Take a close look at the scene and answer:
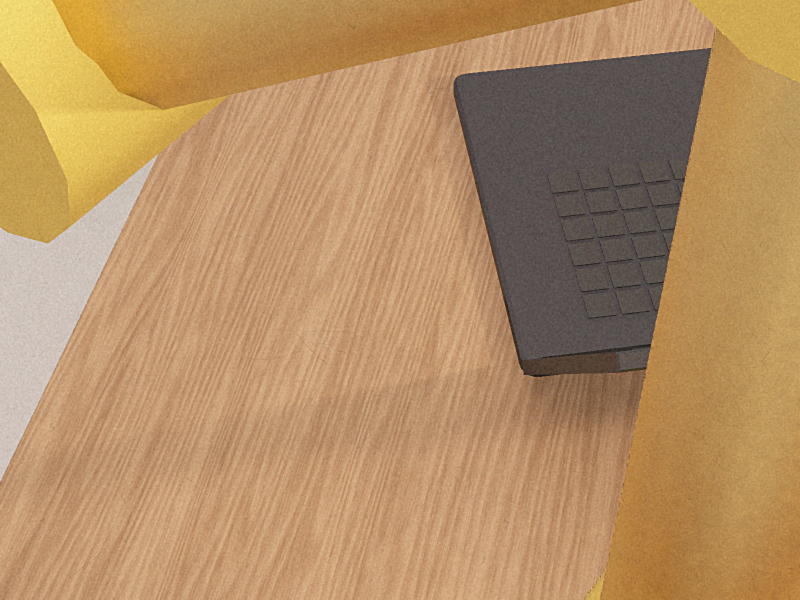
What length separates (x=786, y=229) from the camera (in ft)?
0.812

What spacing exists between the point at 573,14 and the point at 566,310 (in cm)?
49.3

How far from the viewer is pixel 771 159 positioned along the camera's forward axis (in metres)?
0.241

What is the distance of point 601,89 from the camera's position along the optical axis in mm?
854

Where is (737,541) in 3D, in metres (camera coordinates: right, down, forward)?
(0.084, 0.060, 0.329)

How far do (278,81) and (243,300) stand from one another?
444mm

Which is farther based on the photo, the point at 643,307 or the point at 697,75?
the point at 697,75

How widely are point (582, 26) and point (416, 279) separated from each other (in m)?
0.249

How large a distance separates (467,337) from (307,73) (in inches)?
17.33

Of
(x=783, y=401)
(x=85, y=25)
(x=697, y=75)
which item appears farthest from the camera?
(x=697, y=75)

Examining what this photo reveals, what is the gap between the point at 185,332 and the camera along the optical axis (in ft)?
2.466

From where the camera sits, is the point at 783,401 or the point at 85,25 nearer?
the point at 783,401

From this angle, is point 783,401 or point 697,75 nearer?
point 783,401

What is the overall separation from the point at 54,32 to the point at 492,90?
0.541 metres

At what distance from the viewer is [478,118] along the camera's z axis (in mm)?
838

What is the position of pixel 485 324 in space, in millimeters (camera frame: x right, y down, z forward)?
(49, 14, 754)

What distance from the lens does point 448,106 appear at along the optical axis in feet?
2.828

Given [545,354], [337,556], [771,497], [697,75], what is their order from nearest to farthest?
[771,497], [337,556], [545,354], [697,75]

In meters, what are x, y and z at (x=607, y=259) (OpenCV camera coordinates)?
(0.120, -0.023, 0.766)

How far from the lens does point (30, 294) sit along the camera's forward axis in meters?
1.567

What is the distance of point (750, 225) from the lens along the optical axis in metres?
0.256

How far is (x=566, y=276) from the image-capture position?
76.0 centimetres

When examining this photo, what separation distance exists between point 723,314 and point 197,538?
44.5 centimetres
